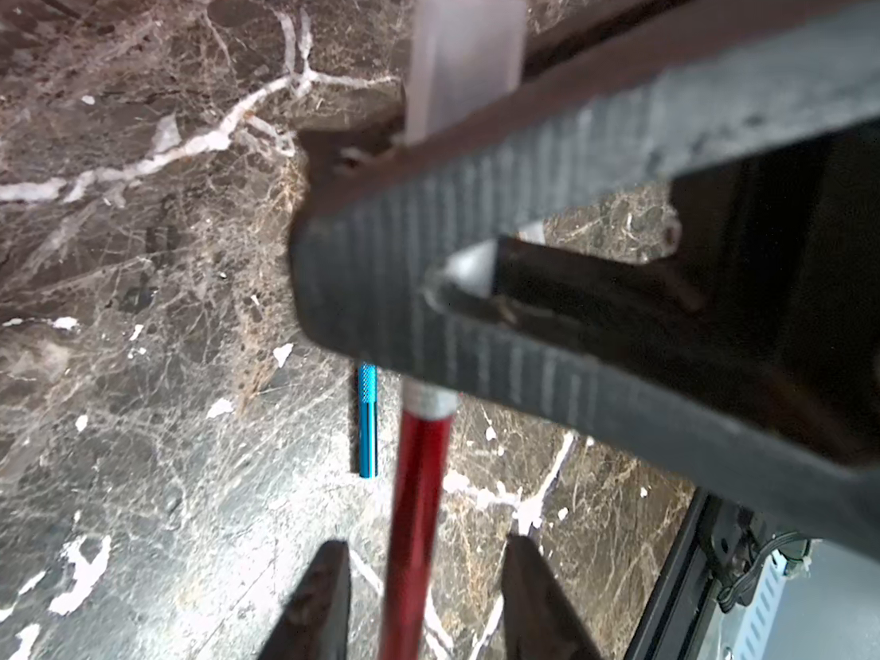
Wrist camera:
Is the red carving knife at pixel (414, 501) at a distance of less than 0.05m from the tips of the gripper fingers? yes
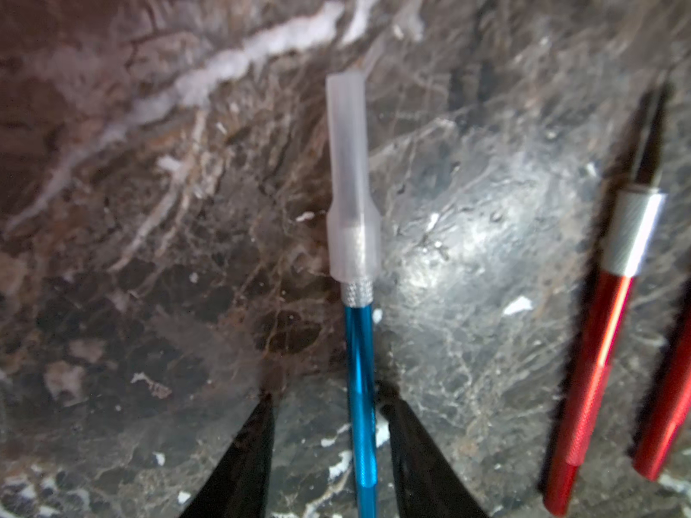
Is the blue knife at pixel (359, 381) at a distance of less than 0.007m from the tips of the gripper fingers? no
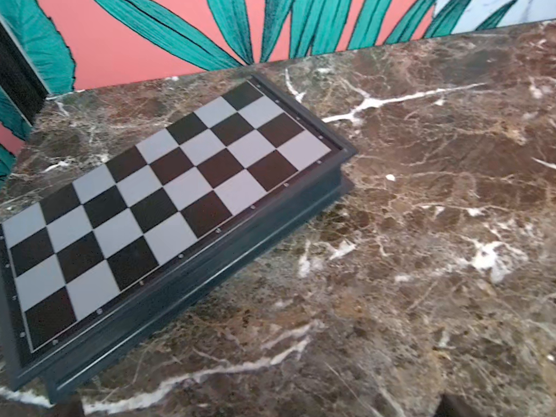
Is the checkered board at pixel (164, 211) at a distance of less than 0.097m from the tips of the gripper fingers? no
